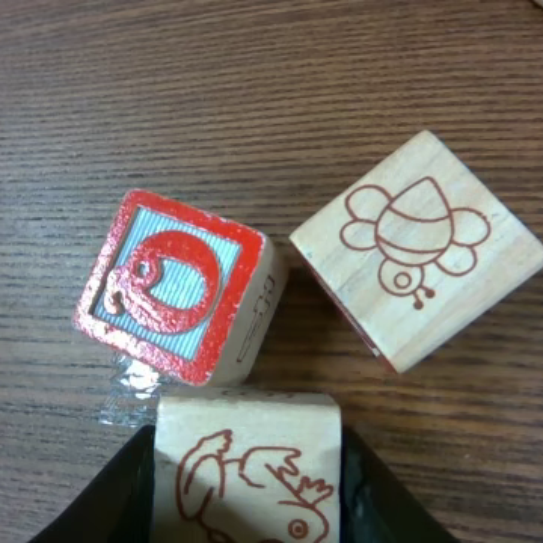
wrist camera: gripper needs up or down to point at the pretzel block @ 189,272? Up.
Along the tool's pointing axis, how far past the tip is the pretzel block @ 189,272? 0.009 m.
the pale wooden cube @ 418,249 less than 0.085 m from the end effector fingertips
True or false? True.
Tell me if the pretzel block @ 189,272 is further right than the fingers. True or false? False.
